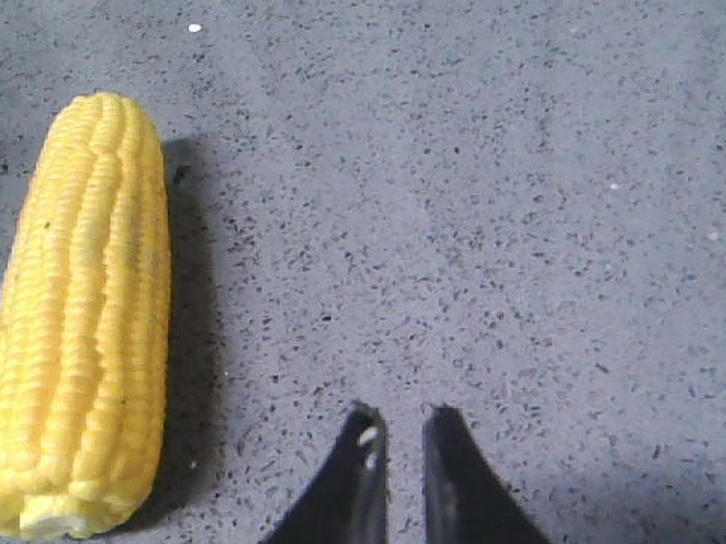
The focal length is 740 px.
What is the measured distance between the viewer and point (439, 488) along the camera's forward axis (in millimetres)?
101

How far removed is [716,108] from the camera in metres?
0.273

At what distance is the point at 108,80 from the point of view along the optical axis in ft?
1.137

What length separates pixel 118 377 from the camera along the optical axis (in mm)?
203

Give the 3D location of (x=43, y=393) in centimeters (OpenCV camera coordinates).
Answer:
(-8.1, 3.1, 19.4)

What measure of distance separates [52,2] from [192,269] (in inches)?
8.28

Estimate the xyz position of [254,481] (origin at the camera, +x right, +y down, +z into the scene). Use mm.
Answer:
(-31, 61, 221)

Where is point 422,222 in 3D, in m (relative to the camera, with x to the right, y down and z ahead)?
(0.022, -0.018, 0.266)

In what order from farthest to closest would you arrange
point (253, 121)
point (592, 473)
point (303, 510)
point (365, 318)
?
point (253, 121) > point (365, 318) > point (592, 473) > point (303, 510)

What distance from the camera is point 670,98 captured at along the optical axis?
28.0 cm

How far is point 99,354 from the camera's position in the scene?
0.670 ft

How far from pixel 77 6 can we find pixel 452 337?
0.913 feet

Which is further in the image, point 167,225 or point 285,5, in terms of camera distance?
point 285,5

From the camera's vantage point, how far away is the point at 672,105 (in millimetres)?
278

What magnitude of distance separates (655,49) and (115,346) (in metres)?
0.236

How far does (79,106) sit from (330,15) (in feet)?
0.428

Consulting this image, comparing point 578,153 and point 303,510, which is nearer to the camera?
point 303,510

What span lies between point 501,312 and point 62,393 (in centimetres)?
13.0

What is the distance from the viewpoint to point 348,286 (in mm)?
256

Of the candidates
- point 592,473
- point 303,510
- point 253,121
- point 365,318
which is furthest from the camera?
point 253,121

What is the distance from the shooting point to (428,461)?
18.9 cm

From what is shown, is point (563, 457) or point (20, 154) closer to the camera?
point (563, 457)

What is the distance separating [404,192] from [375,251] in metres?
0.029
